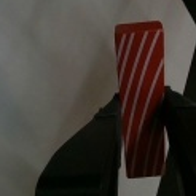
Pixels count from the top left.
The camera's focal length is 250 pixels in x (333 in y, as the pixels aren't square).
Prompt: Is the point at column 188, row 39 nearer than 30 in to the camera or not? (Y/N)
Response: Y

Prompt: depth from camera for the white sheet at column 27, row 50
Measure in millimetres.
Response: 211

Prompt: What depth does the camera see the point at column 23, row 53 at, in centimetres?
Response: 20.9

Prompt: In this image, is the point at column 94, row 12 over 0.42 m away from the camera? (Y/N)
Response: N

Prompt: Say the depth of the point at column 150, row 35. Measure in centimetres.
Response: 11.7

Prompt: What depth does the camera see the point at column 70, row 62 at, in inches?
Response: 9.2

